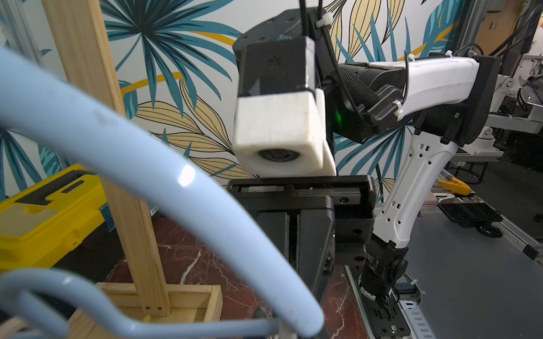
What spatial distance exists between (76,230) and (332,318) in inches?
19.92

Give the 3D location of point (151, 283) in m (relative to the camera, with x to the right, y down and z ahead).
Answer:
(-0.209, 0.189, 0.426)

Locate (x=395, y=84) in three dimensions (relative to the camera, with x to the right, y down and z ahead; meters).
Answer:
(0.135, -0.086, 0.254)

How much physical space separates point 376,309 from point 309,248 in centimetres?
44.8

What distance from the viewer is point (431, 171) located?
0.386 m

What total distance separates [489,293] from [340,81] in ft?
2.013

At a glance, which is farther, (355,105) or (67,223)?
(67,223)

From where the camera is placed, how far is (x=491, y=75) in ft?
1.035

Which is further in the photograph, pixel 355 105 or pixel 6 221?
pixel 6 221

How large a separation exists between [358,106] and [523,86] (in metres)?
0.621

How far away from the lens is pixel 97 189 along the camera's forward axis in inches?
20.38

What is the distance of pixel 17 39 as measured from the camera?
56.6cm

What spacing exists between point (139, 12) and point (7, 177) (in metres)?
0.442

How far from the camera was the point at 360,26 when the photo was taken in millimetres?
573

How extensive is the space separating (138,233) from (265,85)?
0.364 metres

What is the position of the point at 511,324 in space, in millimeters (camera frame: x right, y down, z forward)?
(486, 294, 440)

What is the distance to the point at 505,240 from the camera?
639mm

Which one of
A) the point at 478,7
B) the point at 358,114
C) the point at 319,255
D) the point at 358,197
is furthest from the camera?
the point at 478,7

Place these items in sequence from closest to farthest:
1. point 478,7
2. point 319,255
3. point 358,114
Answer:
point 319,255
point 358,114
point 478,7

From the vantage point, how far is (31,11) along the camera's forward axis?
0.564 metres

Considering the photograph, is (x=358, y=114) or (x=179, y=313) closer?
(x=358, y=114)

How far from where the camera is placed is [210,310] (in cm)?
42.2

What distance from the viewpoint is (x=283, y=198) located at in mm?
152
